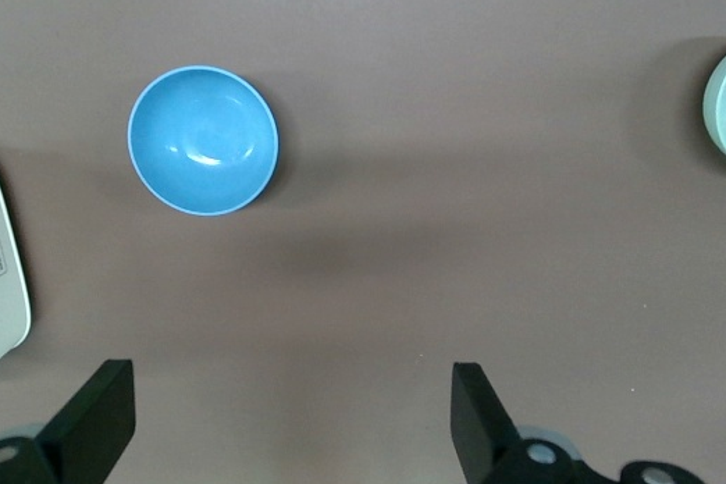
Input: Suppose the image is cut down the middle and the two halves trade places. Would the blue bowl at (203, 139) then sit in the left-hand half?
Options: no | yes
Output: no
Input: Should someone behind the camera, looking the same way, grab the blue bowl at (203, 139) with their left or right hand if they want to reach across their body?
Options: left | right
Output: right
